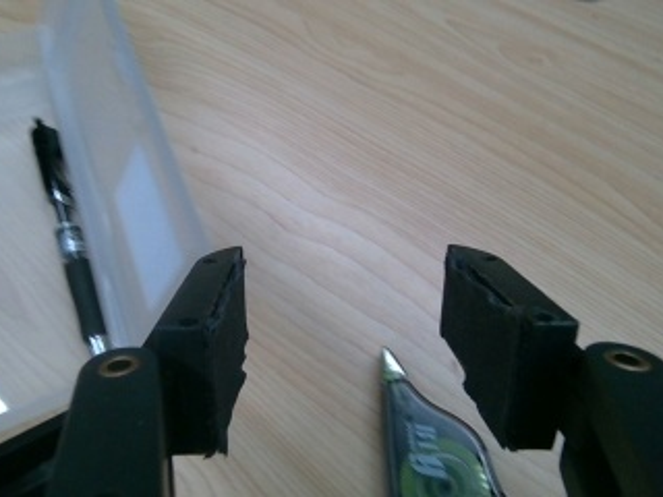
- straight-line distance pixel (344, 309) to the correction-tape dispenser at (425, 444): 0.06 metres.
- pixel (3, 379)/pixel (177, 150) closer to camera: Pixel (3, 379).
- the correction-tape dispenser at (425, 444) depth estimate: 0.16 metres.
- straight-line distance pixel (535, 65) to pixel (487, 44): 0.03 metres.
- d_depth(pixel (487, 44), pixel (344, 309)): 0.09 metres.
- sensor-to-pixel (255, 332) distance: 0.19 metres.
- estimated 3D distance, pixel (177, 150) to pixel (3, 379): 0.13 metres.
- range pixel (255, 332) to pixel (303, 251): 0.04 metres.
